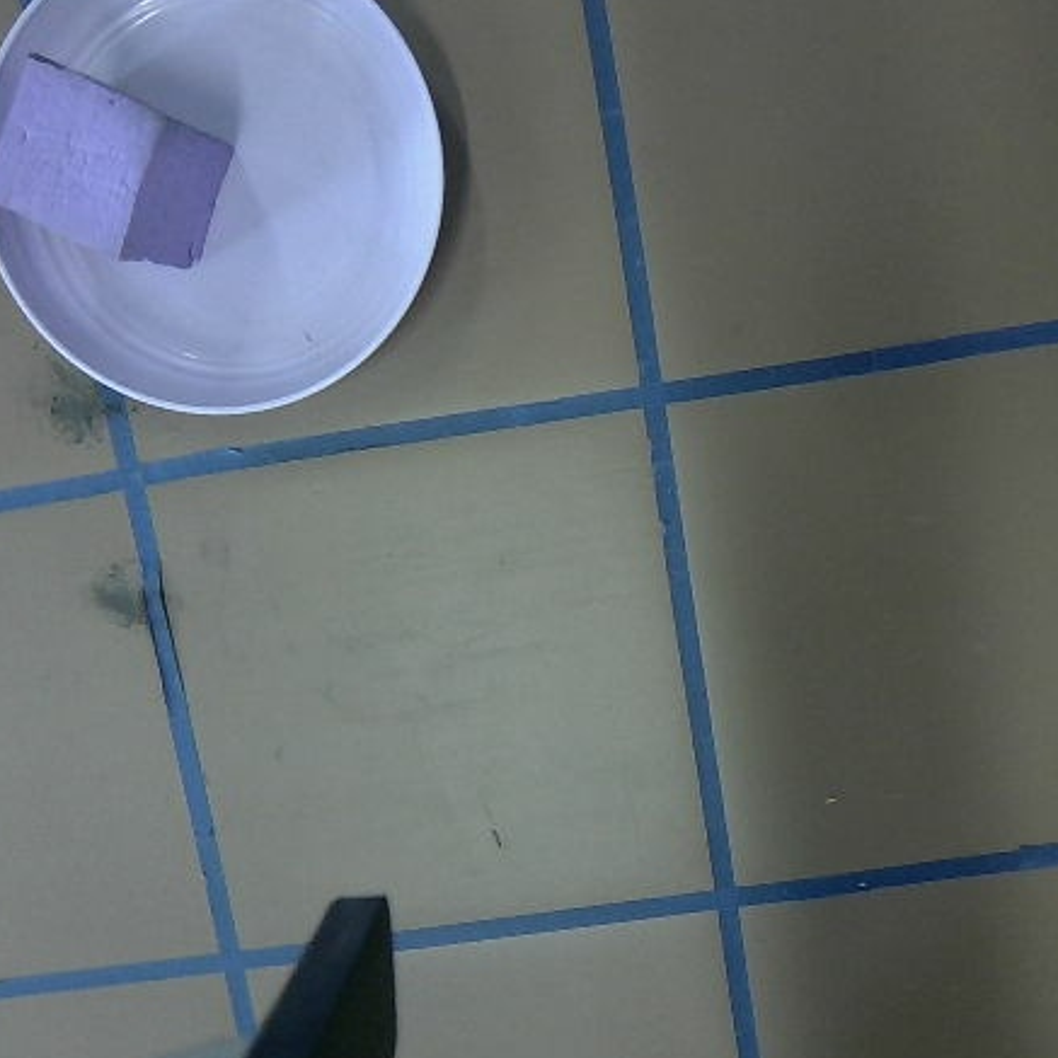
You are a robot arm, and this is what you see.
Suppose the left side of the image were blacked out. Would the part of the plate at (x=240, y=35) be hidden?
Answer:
yes
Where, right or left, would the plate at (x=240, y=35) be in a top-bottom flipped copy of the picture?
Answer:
left
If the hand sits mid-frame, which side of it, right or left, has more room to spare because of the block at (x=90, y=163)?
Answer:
right
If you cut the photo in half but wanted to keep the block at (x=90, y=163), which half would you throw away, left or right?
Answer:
right
